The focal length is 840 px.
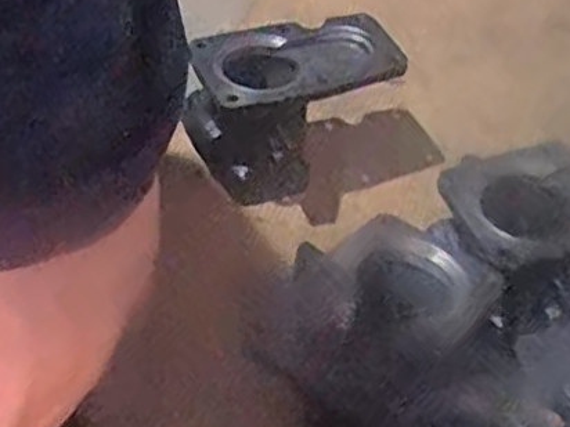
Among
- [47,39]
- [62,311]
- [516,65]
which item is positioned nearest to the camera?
[47,39]

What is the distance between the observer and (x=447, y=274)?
61.3 centimetres

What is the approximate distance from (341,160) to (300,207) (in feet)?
0.233

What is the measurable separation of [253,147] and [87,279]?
0.507m

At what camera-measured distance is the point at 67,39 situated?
24.3cm

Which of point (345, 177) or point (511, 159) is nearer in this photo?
point (511, 159)

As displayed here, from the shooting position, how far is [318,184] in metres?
0.828

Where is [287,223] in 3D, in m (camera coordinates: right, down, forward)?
(0.002, 0.009, 0.809)

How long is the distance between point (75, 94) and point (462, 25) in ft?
2.920

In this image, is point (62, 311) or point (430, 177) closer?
point (62, 311)

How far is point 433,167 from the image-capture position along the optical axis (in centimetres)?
82.8

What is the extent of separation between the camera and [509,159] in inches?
27.24

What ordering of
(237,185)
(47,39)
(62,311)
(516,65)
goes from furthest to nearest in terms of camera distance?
1. (516,65)
2. (237,185)
3. (62,311)
4. (47,39)

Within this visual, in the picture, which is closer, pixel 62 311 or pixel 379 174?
pixel 62 311

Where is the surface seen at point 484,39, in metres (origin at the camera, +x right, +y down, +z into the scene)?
(0.252, -0.220, 1.068)

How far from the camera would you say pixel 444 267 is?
614 millimetres

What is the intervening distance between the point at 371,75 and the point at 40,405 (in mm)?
569

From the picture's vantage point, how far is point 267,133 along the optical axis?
0.763 m

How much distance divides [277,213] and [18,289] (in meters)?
0.556

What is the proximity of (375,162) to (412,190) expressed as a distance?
53mm

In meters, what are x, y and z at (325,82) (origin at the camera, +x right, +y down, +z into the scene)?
(0.038, -0.122, 0.781)

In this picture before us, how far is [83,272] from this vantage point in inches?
10.83

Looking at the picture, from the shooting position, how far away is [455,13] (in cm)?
107.7
